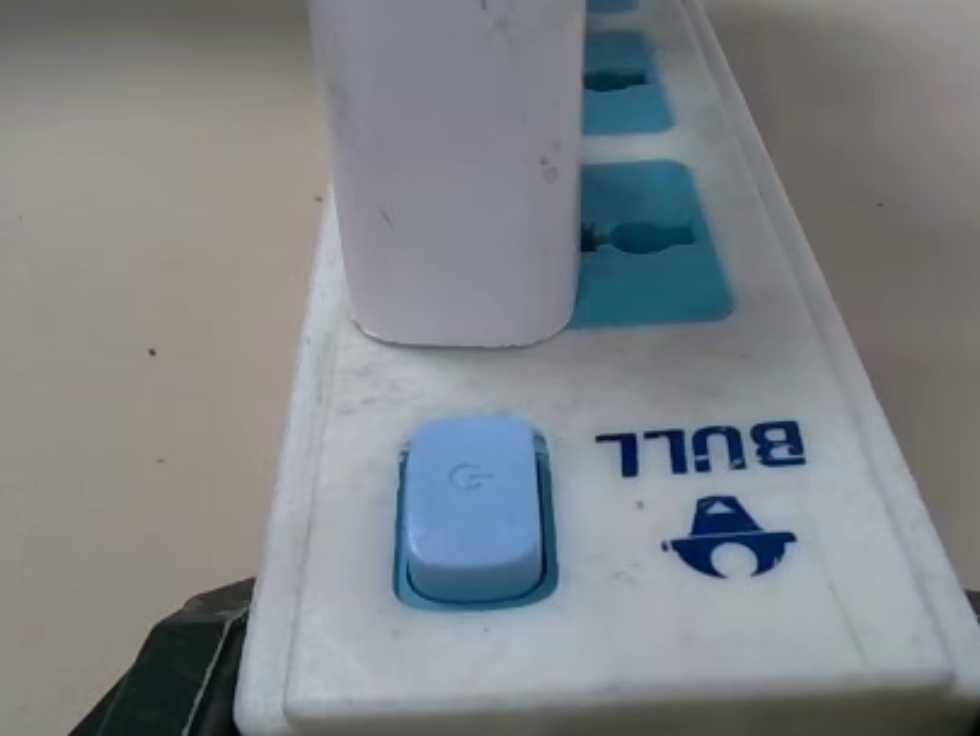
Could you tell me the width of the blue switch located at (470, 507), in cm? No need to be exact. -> 1
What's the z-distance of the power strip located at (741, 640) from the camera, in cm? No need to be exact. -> 7
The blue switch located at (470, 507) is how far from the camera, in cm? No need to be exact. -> 8
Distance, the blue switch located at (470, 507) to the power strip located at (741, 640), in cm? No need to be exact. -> 2
